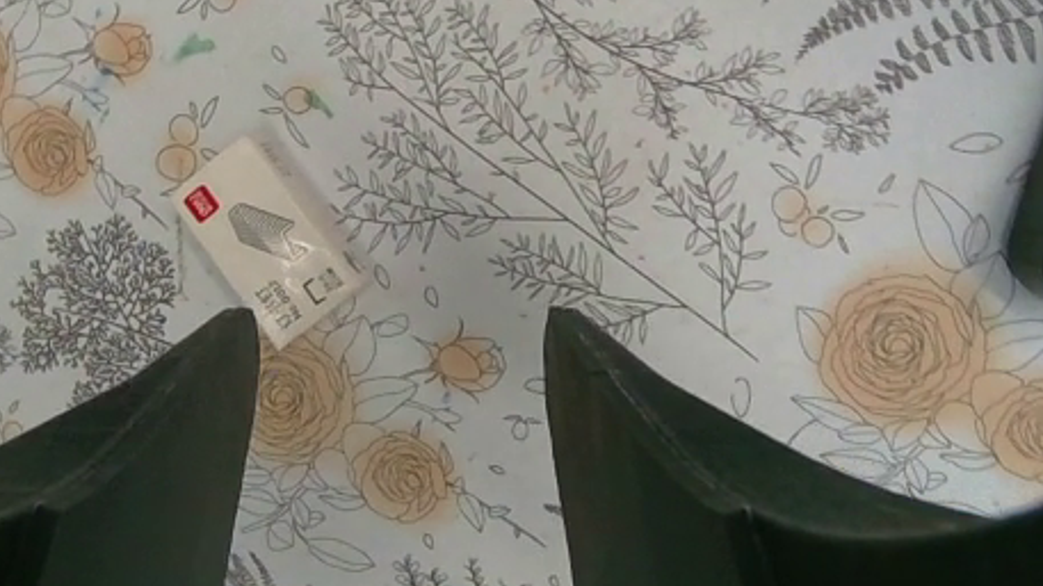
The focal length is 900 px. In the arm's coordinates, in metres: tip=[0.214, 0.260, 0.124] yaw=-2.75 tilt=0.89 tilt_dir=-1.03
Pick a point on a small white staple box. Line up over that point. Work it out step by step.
Small white staple box: pixel (256, 217)
Going straight down, the gripper lands at: (470, 284)
Error right in the image ≈ -0.057 m
Error up in the image ≈ 0.019 m
Image right, in the arm's axes = (cos(yaw), sin(yaw)) = (cos(-2.75), sin(-2.75)) = (-0.924, -0.382)
Image up, in the arm's axes = (-sin(yaw), cos(yaw)) = (0.382, -0.924)
Move = error right × image right + error up × image up = -0.057 × (-0.924, -0.382) + 0.019 × (0.382, -0.924) = (0.060, 0.004) m
New position = tip + move = (0.214, 0.260) + (0.060, 0.004) = (0.274, 0.264) m
Distance to move = √(0.060² + 0.004²) = 0.060 m
Lined up to begin with (within 0.02 m)? 0.060 ≥ 0.02, so no
